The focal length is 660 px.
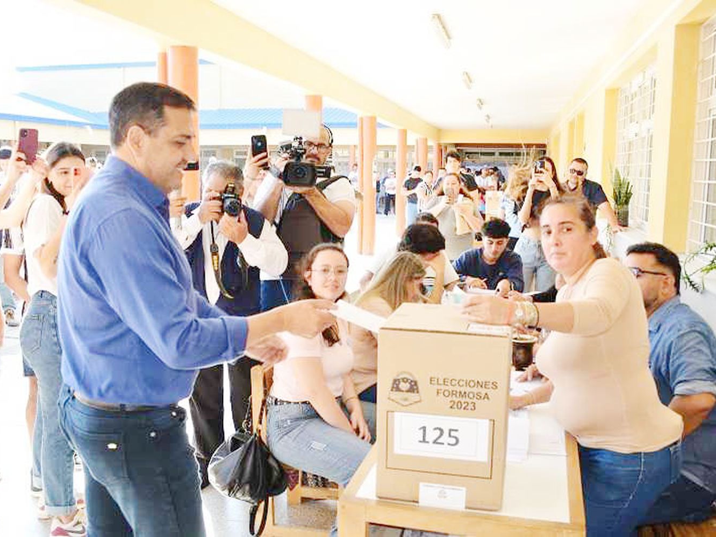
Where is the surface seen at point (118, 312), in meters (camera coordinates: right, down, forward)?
(-0.48, 0.09, 1.34)

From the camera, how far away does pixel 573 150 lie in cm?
1148

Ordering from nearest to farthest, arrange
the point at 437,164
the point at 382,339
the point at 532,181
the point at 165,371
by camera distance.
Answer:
the point at 382,339 < the point at 165,371 < the point at 532,181 < the point at 437,164

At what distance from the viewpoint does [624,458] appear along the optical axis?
1718mm

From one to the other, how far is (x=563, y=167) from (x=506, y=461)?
12.1 metres

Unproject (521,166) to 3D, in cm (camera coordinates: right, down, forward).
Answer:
(185, -115, 742)

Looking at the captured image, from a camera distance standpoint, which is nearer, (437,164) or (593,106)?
(593,106)

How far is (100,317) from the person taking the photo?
4.49ft

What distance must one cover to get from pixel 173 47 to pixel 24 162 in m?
2.29

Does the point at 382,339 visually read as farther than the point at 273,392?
No

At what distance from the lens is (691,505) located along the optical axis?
2093mm

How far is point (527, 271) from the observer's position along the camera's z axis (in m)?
4.65

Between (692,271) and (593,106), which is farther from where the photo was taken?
(593,106)

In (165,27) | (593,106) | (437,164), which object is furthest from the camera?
(437,164)

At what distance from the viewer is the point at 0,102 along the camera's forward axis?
13968 mm

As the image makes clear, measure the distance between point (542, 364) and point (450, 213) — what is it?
3484 millimetres

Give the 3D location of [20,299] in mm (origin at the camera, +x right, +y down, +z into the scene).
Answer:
(-1563, 142, 3064)

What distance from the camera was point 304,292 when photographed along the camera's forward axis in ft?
8.29

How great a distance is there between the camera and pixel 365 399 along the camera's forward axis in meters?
2.78

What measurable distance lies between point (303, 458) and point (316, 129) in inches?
59.7

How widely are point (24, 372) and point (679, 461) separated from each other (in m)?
2.76

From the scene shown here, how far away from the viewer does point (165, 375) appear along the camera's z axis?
143 centimetres

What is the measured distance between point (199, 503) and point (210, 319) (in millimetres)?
481
